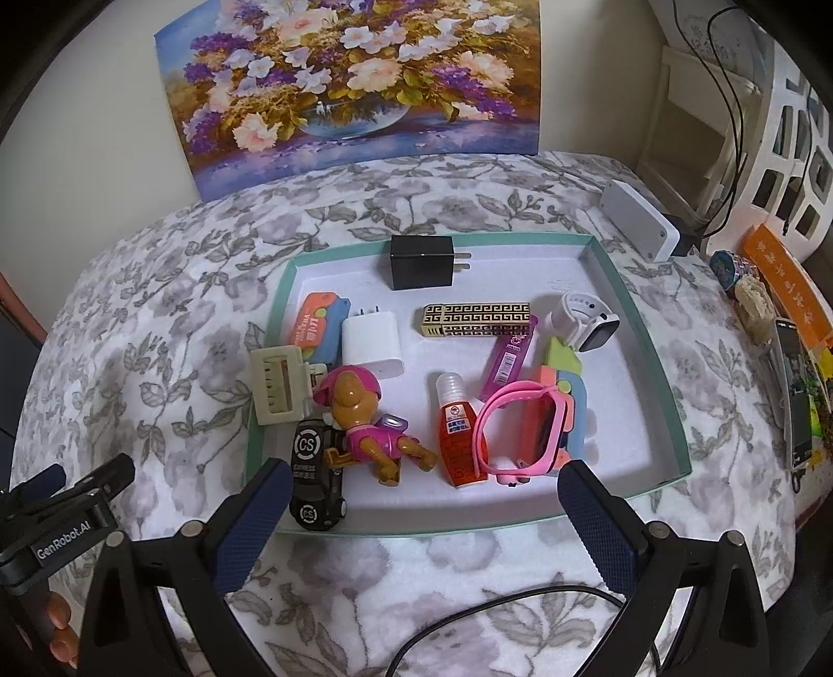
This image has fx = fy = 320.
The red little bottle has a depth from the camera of 19 cm.
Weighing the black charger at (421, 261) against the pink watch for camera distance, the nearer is the pink watch.
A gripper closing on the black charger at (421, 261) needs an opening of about 5 cm.
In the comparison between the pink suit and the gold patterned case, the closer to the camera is the pink suit.
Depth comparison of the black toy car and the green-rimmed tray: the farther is the green-rimmed tray.
